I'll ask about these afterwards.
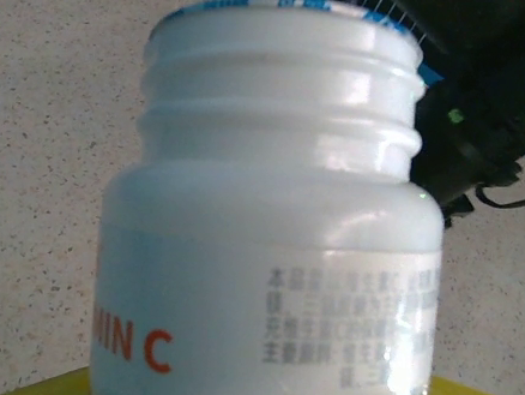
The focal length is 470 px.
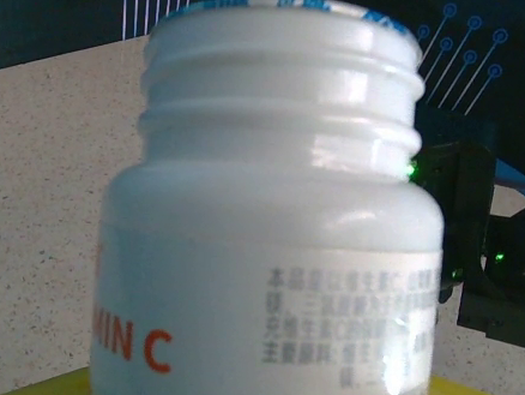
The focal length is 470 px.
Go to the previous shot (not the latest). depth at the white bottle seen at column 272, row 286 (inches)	1.9
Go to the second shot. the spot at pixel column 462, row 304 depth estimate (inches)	11.2
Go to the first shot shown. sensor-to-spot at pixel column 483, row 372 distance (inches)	13.1
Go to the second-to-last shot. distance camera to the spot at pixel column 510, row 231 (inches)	17.8
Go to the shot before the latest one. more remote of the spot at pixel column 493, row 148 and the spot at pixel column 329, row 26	spot at pixel column 493, row 148
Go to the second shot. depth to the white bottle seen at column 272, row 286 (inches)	1.9
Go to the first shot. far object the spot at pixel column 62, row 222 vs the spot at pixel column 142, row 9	spot at pixel column 142, row 9
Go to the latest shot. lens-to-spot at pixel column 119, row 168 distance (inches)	17.7
